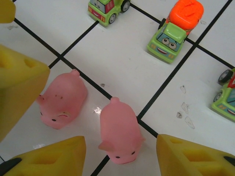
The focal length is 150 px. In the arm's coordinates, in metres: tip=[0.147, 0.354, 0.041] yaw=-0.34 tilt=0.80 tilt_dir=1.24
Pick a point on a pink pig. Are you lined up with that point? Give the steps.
Pink pig: at (120, 132)
Spot straight below the gripper: (120, 142)
Gap right in the picture ≈ 0.000 m
Gap up in the picture ≈ 0.007 m
Picture right, in the arm's axes = (cos(yaw), sin(yaw)) = (cos(-0.34), sin(-0.34)) = (0.943, -0.333)
Picture up, in the arm's axes = (-sin(yaw), cos(yaw)) = (0.333, 0.943)
Move = gap right * picture right + gap up * picture up = 0.000 * (0.943, -0.333) + 0.007 * (0.333, 0.943) = (0.002, 0.007) m
New position = tip + move = (0.147, 0.354) + (0.002, 0.007) = (0.149, 0.361) m
Length of the move = sqrt(0.002^2 + 0.007^2) = 0.007 m
Lined up (within 0.02 m)? 0.007 < 0.02, so yes
